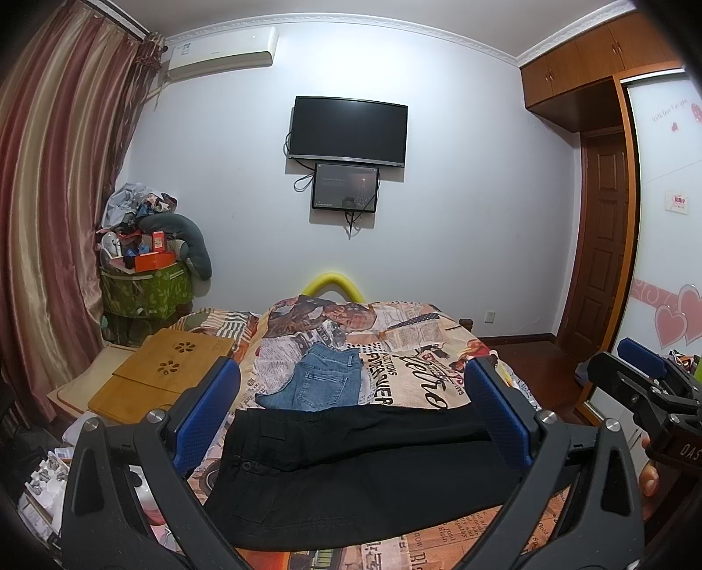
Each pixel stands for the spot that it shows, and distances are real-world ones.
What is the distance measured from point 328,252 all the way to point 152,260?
1.10 m

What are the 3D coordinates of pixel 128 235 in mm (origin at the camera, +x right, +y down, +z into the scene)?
(-1484, -313, 1312)

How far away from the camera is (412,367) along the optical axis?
0.70 metres

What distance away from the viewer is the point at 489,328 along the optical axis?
2010mm

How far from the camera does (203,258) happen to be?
1565mm

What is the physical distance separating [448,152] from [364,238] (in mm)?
841

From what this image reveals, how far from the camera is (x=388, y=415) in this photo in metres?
0.51

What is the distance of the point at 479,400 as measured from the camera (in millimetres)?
93

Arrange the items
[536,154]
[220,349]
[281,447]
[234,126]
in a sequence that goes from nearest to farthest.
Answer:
[281,447] < [220,349] < [234,126] < [536,154]

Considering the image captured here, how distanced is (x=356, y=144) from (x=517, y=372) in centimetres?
192.3

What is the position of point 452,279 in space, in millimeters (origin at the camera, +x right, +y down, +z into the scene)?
(722, -18, 1859)

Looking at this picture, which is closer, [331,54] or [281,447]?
[281,447]

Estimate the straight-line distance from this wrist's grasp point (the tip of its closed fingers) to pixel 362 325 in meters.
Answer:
0.85

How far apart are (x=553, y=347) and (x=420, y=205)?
5.983 feet

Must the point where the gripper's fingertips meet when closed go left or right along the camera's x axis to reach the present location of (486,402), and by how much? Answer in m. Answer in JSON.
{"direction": "right", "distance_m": 0.051}

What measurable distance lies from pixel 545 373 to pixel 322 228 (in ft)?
6.43

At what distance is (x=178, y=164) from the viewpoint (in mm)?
1474

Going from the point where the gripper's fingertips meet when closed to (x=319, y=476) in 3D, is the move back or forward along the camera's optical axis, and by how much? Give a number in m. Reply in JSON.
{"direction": "forward", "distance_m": 0.210}

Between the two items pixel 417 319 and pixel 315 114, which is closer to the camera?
pixel 417 319

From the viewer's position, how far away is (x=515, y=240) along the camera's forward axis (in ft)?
5.96

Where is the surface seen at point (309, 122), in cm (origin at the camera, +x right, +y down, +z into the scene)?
(-26.5, -98.2, 144.0)

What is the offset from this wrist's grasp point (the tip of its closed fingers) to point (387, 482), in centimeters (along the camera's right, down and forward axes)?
(5.1, 26.1, 18.6)

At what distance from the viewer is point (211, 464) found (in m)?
0.37

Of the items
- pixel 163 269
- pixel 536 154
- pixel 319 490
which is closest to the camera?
pixel 319 490

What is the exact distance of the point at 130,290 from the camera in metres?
1.20

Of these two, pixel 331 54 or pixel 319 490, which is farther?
pixel 331 54

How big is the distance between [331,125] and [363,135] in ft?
0.68
